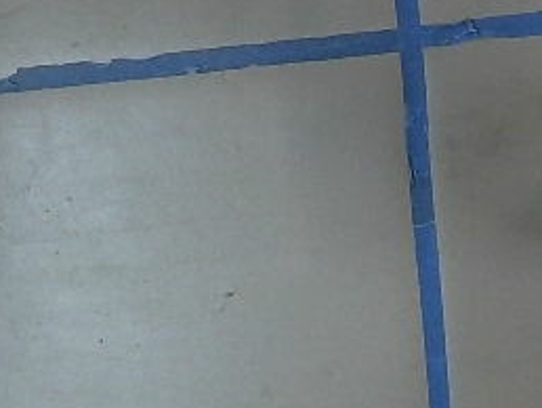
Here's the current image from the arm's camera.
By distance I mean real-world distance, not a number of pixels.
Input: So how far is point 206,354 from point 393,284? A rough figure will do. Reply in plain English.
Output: It comes to 10 centimetres.
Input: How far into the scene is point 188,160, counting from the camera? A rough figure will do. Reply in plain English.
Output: Approximately 44 centimetres.
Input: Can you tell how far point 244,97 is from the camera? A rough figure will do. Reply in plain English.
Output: Depth: 43 centimetres.
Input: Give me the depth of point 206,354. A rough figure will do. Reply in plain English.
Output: Its depth is about 47 centimetres.
